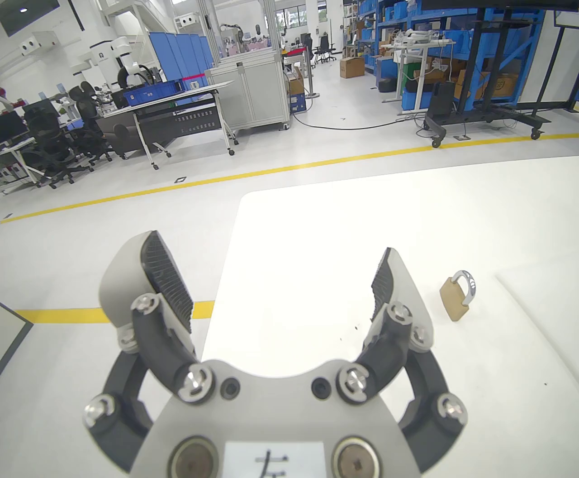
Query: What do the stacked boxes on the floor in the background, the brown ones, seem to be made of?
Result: Cardboard
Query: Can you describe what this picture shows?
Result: A two-fingered gripper is held over a white table with a small brass-coloured padlock on it, in a bright workshop with desks, chairs and blue shelving in the background.
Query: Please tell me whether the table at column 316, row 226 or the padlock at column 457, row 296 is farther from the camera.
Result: table
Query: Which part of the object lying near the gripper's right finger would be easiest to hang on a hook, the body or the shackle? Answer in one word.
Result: Shackle
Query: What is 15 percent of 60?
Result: It's 9
